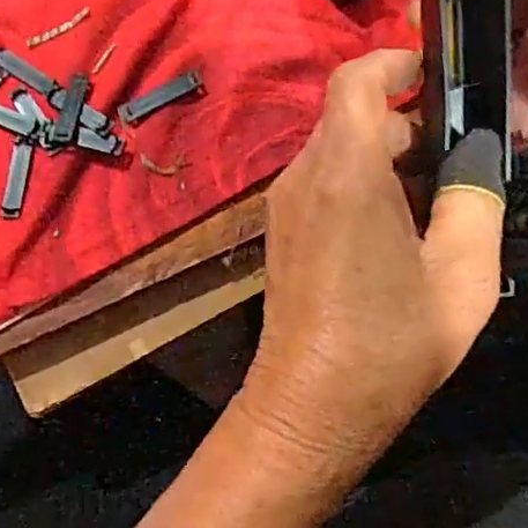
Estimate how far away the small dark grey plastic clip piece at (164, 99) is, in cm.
36.0
